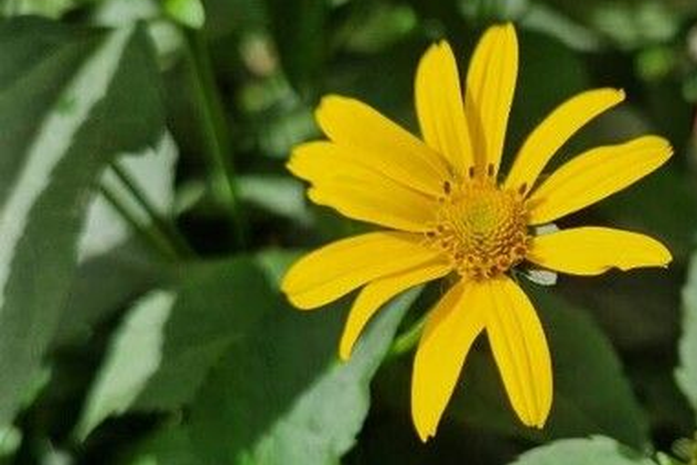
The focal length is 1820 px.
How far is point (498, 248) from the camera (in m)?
0.26
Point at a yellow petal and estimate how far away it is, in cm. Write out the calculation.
Position in the image: (352, 266)
Endpoints: (282, 288), (428, 246)
Apparent span = sqrt((428 - 282)**2 + (288 - 246)**2) = 152 px
Physical span ~ 2.1 cm
Distance = focal length * physical span / apparent span = 1820 * 2.1 / 152 = 25.1 cm
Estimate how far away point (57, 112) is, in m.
0.29
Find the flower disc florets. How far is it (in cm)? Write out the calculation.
Position in the image: (482, 229)
Endpoints: (467, 182), (496, 275)
Apparent span = sqrt((496 - 467)**2 + (275 - 182)**2) = 97 px
Physical span ~ 1.4 cm
Distance = focal length * physical span / apparent span = 1820 * 1.4 / 97 = 26.3 cm
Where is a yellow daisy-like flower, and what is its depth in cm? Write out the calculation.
Position in the image: (465, 218)
Endpoints: (344, 357), (589, 90)
Apparent span = sqrt((589 - 344)**2 + (357 - 90)**2) = 362 px
Physical span ~ 5.2 cm
Distance = focal length * physical span / apparent span = 1820 * 5.2 / 362 = 26.1 cm
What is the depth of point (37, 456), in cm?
32.2
